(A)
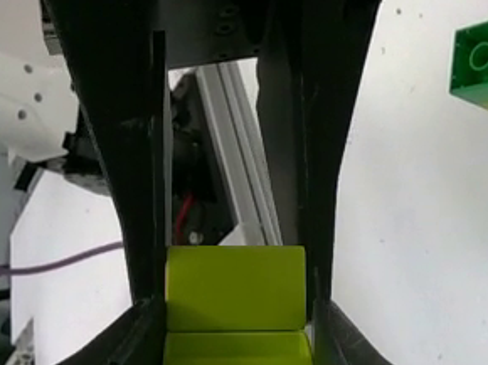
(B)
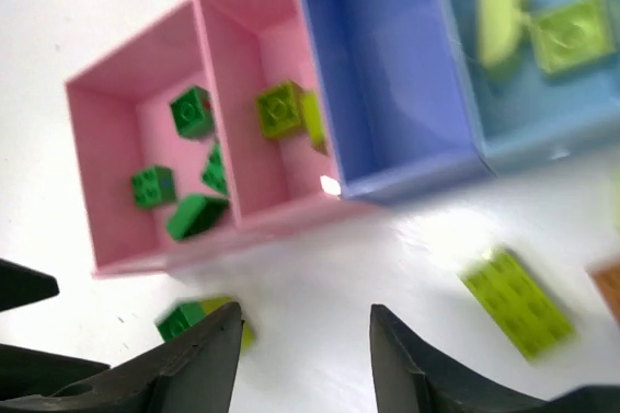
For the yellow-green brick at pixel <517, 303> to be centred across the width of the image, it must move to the left.
